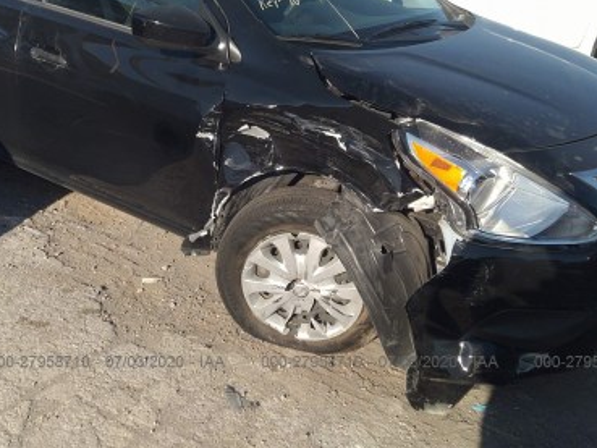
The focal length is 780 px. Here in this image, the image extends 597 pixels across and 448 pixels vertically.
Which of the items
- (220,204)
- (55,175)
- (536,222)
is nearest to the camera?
(536,222)

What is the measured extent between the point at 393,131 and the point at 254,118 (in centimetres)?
55

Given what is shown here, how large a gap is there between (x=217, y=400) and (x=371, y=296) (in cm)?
70

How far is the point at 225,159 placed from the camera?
313 cm

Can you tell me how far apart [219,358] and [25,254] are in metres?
1.30

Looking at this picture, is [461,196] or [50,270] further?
[50,270]

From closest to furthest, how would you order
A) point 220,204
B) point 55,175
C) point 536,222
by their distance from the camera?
point 536,222
point 220,204
point 55,175

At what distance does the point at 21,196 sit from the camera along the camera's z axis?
4.41 meters

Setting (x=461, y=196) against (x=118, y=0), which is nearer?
(x=461, y=196)

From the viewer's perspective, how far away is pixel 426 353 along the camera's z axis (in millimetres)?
2764

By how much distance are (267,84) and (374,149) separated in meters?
0.51

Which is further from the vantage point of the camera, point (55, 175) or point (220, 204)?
point (55, 175)

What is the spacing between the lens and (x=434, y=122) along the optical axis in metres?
2.81

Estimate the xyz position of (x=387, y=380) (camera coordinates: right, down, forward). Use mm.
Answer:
(345, 610, 3120)

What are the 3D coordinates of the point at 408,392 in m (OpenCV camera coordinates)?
(0.39, 0.60, 2.86)

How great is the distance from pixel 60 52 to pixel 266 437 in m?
1.94

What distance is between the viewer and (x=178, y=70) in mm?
3157

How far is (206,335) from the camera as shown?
10.8ft

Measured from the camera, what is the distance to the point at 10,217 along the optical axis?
13.7 ft

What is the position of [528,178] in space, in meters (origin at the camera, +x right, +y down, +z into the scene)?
(0.78, -0.16, 2.68)

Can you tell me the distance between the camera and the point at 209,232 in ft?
10.7

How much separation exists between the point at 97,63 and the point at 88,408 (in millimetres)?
1474

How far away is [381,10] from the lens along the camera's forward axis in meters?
3.68
